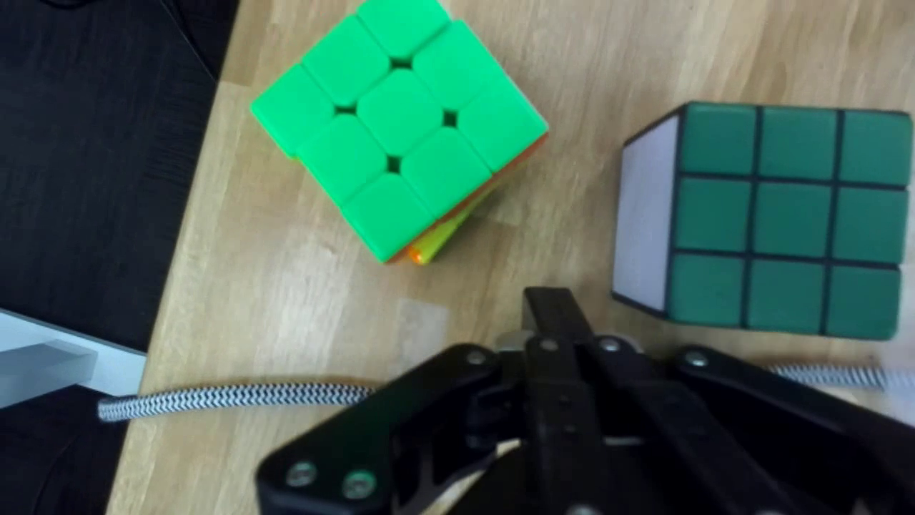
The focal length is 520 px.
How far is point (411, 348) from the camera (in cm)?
18.7
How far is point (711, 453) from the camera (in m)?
0.083
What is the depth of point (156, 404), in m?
0.191
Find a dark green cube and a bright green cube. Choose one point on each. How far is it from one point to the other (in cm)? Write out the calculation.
Dark green cube: at (790, 217), depth ≈ 12.6 cm
Bright green cube: at (400, 129), depth ≈ 12.9 cm
Gap in the image plane ≈ 9.6 cm
Depth gap = 12.9 - 12.6 = 0.3 cm
Distance = √(gap in the image plane² + depth gap²) = √(9.6² + 0.3²) = 9.6 cm
